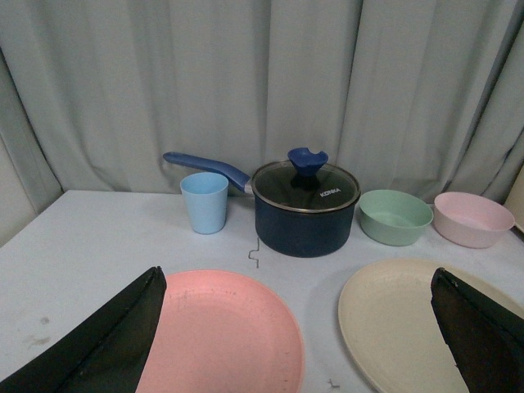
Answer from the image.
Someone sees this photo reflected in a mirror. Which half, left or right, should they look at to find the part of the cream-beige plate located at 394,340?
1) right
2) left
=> 2)
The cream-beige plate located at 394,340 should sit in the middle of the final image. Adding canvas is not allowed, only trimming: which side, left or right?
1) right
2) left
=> 2)
